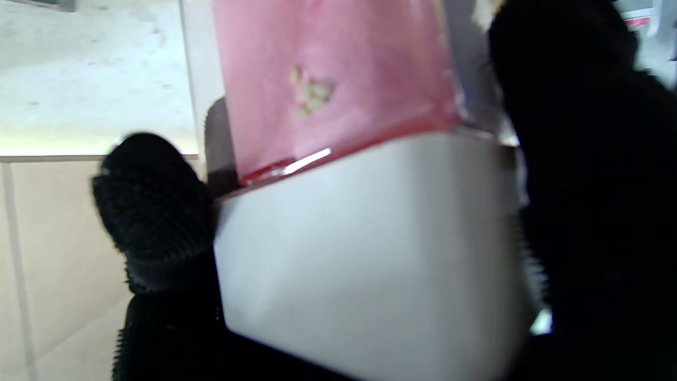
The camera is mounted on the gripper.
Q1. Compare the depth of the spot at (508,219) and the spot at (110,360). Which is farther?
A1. the spot at (110,360)

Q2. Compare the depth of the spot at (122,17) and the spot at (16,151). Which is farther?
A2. the spot at (122,17)

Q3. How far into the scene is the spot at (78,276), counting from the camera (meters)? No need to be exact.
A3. 0.41 meters

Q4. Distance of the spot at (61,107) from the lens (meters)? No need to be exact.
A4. 0.41 meters

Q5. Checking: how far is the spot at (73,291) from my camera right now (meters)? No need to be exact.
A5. 0.41 meters

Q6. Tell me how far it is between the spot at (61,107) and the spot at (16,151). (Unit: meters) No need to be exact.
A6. 0.08 meters

